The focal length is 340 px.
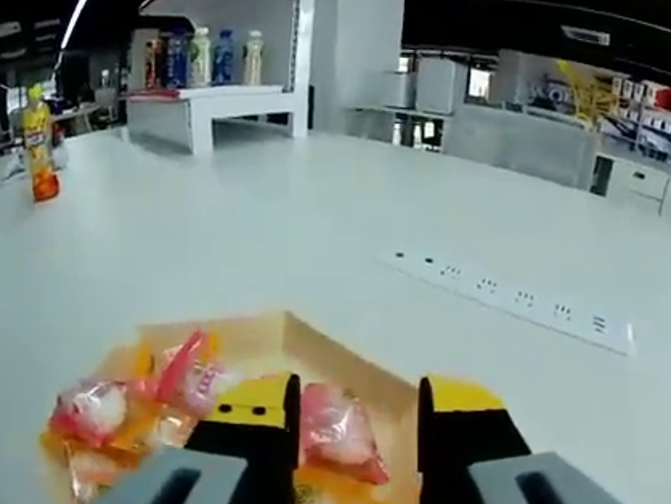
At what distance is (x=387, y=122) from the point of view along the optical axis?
3008 mm

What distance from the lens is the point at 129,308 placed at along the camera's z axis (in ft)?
0.871

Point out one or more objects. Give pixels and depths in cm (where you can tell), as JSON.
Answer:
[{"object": "bowl", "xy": [231, 336], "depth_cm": 22.1}, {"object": "pink marshmallow", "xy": [341, 429], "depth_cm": 14.5}, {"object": "white power strip", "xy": [514, 294], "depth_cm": 30.6}, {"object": "white shelf", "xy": [251, 103], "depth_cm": 83.6}, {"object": "orange bottle", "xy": [37, 148]}]

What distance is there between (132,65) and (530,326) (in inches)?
282.59

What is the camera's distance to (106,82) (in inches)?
187.76

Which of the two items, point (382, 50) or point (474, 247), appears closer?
point (474, 247)

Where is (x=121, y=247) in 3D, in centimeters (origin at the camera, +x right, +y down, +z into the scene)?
(-26.5, 0.2, 35.9)

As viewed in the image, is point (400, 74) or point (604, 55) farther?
point (604, 55)

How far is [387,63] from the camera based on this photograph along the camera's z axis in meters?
2.816

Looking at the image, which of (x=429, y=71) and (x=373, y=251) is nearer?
(x=373, y=251)

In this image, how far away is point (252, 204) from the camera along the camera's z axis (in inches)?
19.51

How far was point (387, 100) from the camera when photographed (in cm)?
237.4

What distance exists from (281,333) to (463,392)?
6.14 inches

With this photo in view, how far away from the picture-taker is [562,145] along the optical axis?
719 millimetres

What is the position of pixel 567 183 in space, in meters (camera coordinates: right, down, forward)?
(0.607, -0.165, 0.724)

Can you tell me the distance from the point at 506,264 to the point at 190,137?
76.2 centimetres

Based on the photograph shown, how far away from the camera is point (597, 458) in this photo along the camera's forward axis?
13.6cm

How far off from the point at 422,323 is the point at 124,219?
432 mm
